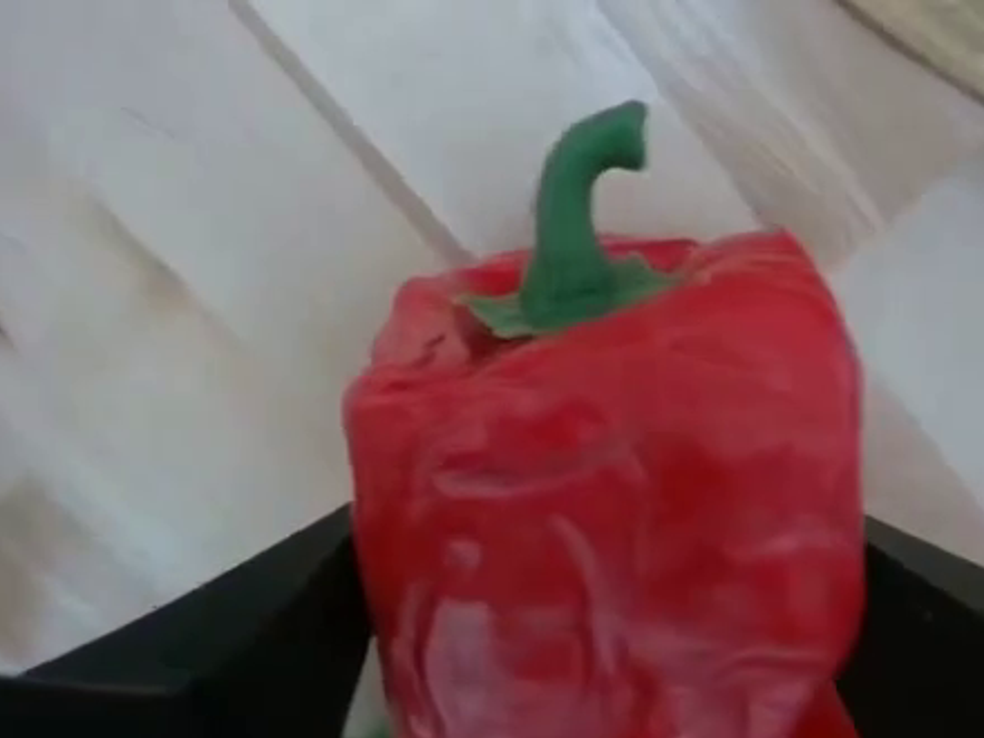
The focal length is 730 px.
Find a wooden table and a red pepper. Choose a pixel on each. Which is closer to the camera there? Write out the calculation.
Wooden table: pixel (112, 291), depth: about 13.9 cm
Red pepper: pixel (609, 526), depth: about 7.7 cm
Compare the depths: 7.7 < 13.9
Closer: red pepper
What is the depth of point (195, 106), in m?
0.13
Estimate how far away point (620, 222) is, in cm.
13.5
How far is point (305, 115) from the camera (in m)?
0.13
